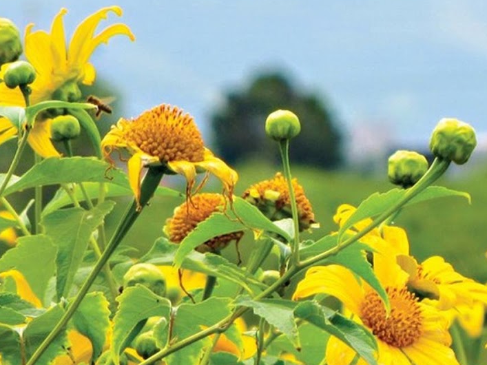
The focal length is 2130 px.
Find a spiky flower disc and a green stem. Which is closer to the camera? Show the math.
Spiky flower disc: pixel (197, 216), depth: about 99.0 cm
Green stem: pixel (96, 270), depth: about 87.8 cm
Compare the depths: 87.8 < 99.0
Closer: green stem
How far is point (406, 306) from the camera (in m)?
0.982
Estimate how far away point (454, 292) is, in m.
0.990
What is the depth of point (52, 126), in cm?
99.7
